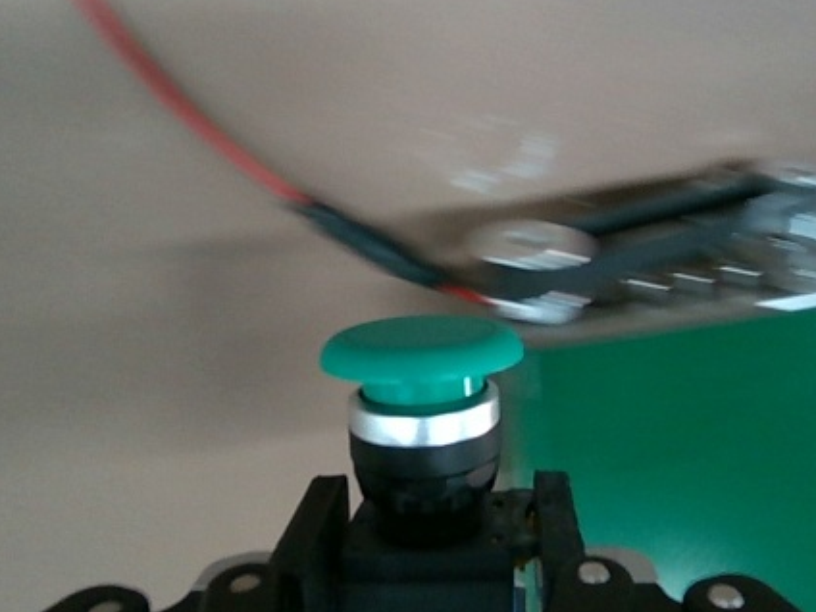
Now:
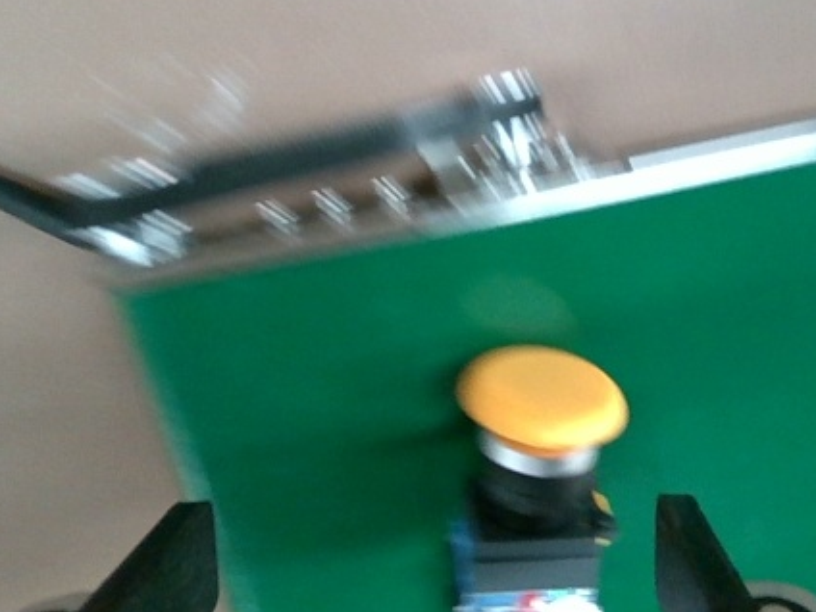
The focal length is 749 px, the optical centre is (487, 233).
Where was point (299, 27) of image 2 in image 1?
[609, 100]
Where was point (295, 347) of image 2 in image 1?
[650, 396]
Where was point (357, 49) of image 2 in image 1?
[652, 121]
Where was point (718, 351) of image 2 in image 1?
out of view
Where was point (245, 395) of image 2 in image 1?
[601, 432]
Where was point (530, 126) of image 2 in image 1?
out of view
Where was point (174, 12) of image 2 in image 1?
[509, 80]
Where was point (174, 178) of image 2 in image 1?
[585, 256]
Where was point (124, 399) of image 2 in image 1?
hidden
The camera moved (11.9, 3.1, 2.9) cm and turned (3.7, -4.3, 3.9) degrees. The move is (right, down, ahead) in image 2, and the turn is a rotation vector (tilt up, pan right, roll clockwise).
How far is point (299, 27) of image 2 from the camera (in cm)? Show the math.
Match in image 1: (609, 100)
Lens distortion: small
Without the rotation = (609, 100) rotated by (-3.7, 4.3, -3.9) degrees = (658, 138)
Parallax in x = 658 - 299 = 359 px
Pixels from centre = 658 - 487 = 171 px
Depth = (focal length × move right - pixels from centre × move ahead) / parallax = (749 × 11.9 - 171 × 2.9) / 359 = (8913.1 - 495.9) / 359 = 8417.2 / 359 = 23.4 cm
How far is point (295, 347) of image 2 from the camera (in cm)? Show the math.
Match in image 1: (650, 396)
Lens distortion: small
Without the rotation = (650, 396) rotated by (-3.7, 4.3, -3.9) degrees = (726, 437)
Parallax in x = 726 - 295 = 431 px
Pixels from centre = 726 - 487 = 239 px
Depth = (focal length × move right - pixels from centre × move ahead) / parallax = (749 × 11.9 - 239 × 2.9) / 431 = (8913.1 - 693.1) / 431 = 8220 / 431 = 19.1 cm
